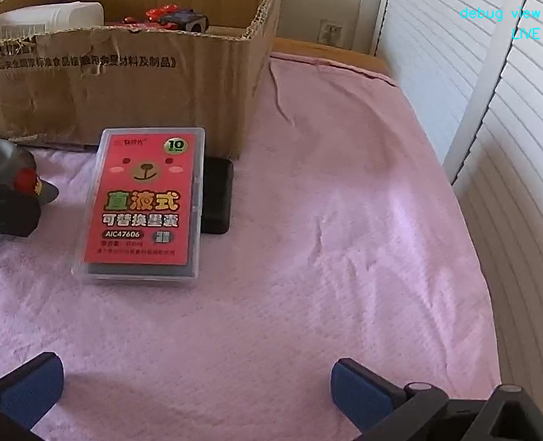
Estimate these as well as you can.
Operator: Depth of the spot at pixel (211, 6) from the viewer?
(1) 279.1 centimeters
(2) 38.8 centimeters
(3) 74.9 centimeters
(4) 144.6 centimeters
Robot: (2)
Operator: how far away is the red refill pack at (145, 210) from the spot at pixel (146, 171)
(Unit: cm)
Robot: 2.3 centimeters.
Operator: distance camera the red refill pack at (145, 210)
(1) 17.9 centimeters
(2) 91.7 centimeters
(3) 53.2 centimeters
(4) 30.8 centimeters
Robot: (1)
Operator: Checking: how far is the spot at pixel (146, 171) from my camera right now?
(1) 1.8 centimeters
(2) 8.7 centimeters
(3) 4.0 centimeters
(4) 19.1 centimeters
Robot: (4)
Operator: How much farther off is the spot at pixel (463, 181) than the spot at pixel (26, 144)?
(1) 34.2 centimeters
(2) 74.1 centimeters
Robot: (1)
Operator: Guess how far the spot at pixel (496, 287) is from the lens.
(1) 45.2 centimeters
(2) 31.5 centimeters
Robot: (1)
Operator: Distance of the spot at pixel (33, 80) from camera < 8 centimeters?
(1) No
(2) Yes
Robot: (1)
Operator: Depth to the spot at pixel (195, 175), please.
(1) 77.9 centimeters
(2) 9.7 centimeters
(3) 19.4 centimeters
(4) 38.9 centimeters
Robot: (3)
